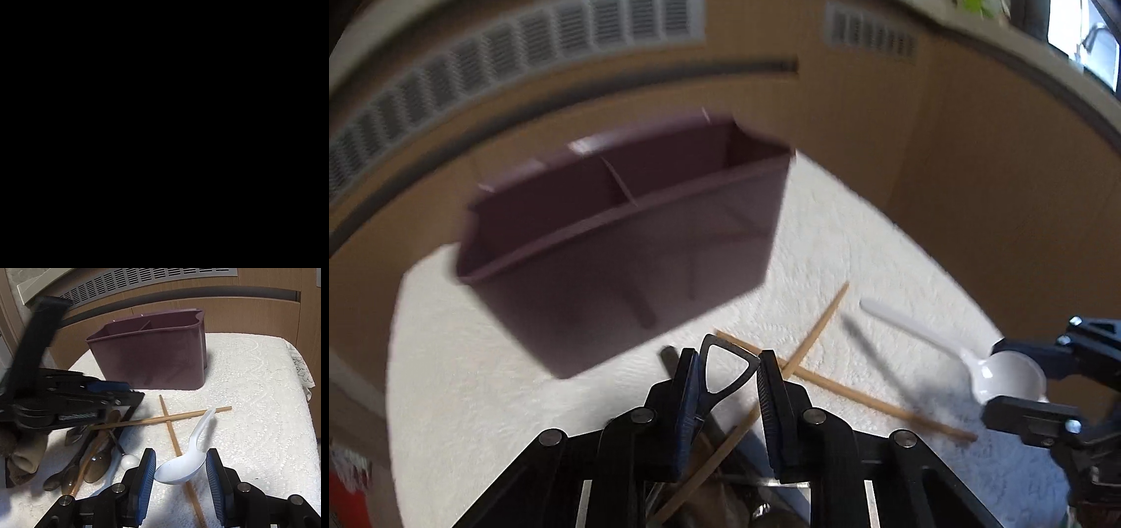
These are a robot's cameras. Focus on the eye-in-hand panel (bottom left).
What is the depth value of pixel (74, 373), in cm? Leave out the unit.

20.7

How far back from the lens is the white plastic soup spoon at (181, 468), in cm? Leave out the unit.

13.1

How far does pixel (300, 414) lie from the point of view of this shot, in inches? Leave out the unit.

7.5

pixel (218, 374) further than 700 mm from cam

No

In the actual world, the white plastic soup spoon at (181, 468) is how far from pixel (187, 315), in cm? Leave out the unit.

23.5

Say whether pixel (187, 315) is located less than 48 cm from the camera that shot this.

Yes

